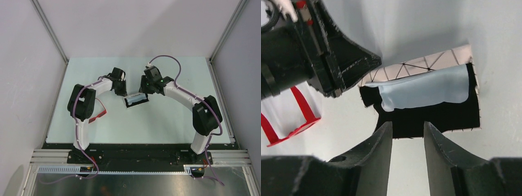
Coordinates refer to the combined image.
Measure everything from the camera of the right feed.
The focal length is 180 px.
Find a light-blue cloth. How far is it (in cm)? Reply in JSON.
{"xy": [425, 87], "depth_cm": 24.2}
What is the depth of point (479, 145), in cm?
24.8
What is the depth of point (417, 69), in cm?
22.9
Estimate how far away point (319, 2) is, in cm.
16.5
